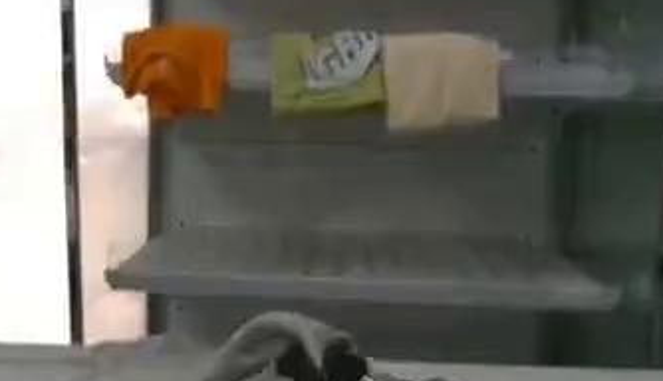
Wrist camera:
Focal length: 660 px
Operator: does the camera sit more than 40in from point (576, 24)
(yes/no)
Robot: yes
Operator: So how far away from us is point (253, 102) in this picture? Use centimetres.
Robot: 149.4
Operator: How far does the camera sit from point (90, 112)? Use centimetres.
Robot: 172.5
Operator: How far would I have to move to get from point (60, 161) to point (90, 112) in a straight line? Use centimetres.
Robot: 16.4
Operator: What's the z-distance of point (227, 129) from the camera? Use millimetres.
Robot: 1506
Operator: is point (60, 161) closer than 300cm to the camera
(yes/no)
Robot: yes
